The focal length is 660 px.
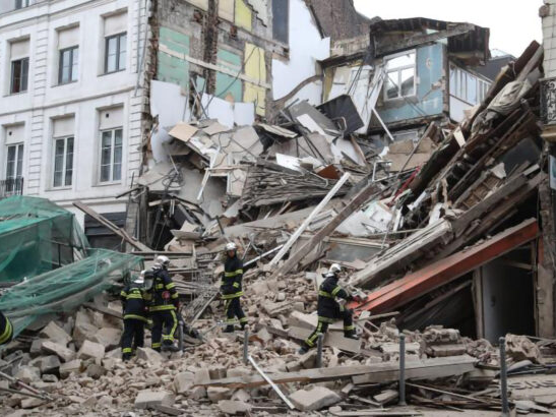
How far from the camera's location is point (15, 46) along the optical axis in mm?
26196

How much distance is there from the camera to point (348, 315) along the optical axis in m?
10.7

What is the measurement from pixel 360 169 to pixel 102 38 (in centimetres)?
1011

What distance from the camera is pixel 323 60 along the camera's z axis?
28140 mm

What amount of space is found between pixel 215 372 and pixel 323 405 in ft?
5.26

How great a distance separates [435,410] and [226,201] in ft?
41.8

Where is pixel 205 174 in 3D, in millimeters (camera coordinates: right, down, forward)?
(-2214, -1048, 20584)

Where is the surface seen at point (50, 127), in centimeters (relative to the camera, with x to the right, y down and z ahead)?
(-825, -293, 2458)

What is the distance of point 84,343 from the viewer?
36.0 ft

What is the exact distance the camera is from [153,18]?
22169 millimetres

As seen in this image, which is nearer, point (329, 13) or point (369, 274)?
point (369, 274)

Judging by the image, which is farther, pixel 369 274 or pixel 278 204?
pixel 278 204

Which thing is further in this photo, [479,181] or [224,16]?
[224,16]

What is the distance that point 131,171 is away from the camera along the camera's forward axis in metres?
21.9

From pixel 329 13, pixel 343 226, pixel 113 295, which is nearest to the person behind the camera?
pixel 113 295

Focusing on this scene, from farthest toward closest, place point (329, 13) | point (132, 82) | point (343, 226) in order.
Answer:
point (329, 13) → point (132, 82) → point (343, 226)

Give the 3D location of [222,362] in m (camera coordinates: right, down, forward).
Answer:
(-0.85, 2.35, 10.19)

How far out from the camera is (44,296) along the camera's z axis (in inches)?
439

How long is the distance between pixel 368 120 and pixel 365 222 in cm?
928

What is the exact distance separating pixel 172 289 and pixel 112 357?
1432 mm

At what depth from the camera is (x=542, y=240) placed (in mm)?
13250

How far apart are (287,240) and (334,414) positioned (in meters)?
8.77

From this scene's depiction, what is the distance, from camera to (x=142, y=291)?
11.3m
